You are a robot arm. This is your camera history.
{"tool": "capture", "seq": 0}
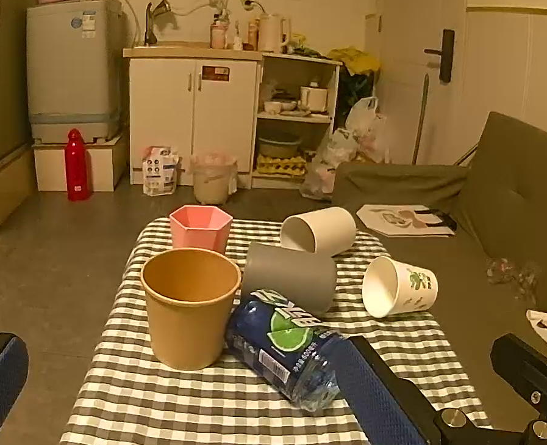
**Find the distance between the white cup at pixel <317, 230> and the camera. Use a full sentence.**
The white cup at pixel <317, 230> has a depth from the camera of 19.8 inches.

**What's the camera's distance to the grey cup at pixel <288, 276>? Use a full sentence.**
The grey cup at pixel <288, 276> is at a depth of 15.8 inches.

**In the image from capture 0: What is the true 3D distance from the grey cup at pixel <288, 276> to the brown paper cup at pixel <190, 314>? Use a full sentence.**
The real-world distance between the grey cup at pixel <288, 276> and the brown paper cup at pixel <190, 314> is approximately 5.5 inches.

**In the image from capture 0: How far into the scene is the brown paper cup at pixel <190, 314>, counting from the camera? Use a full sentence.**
The depth of the brown paper cup at pixel <190, 314> is 11.3 inches.

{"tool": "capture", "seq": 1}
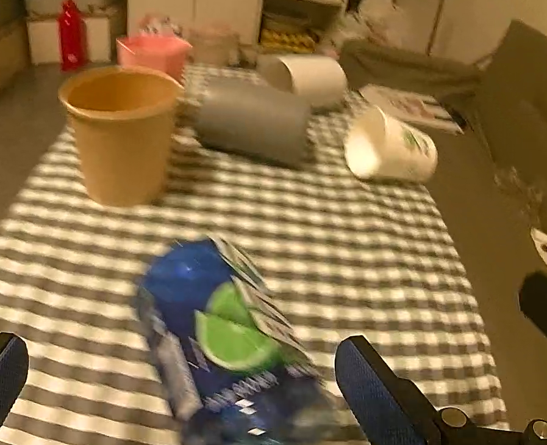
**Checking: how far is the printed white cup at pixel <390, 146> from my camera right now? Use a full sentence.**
The printed white cup at pixel <390, 146> is at a depth of 13.4 inches.

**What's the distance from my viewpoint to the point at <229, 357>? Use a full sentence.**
The camera sees the point at <229, 357> at a depth of 5.3 inches.

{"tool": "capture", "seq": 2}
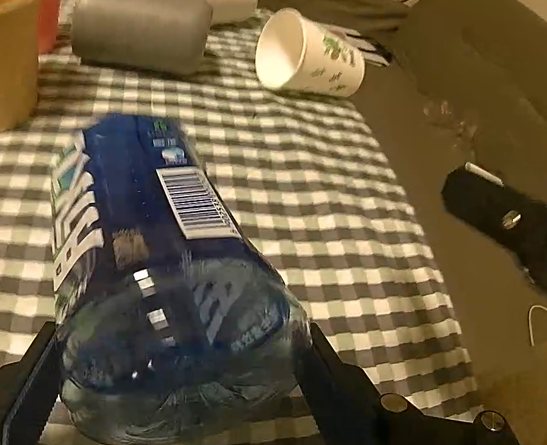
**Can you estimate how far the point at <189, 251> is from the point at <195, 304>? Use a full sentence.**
The straight-line distance between the point at <195, 304> and the point at <189, 251> is 0.6 inches.

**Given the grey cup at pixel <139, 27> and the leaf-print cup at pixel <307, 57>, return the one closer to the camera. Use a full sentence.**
Comparing how far the grey cup at pixel <139, 27> and the leaf-print cup at pixel <307, 57> are from the camera, the nearer is the grey cup.

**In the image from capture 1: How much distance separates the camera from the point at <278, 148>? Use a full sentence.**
Along the camera's viewing axis, the point at <278, 148> is 13.4 inches out.

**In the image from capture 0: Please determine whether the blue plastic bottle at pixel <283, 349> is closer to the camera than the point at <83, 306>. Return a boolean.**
True

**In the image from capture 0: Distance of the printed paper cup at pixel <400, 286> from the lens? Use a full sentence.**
The distance between the lens and the printed paper cup at pixel <400, 286> is 16.1 inches.

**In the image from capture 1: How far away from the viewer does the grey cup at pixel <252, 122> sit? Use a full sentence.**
The range from the camera to the grey cup at pixel <252, 122> is 12.9 inches.

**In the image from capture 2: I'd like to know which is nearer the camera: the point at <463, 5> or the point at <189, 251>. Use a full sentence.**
Looking at the point at <463, 5> and the point at <189, 251>, the camera sits closer to the point at <189, 251>.

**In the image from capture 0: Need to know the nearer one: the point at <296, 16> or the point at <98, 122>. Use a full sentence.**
Between the point at <296, 16> and the point at <98, 122>, the one that comes first in depth is the point at <98, 122>.

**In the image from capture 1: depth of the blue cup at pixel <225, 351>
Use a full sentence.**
The blue cup at pixel <225, 351> appears at a camera distance of 5.4 inches.

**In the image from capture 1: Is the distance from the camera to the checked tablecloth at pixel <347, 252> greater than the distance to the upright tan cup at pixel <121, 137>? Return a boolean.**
True

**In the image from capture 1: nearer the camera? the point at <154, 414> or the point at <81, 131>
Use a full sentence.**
Between the point at <154, 414> and the point at <81, 131>, the one more in the foreground is the point at <154, 414>.

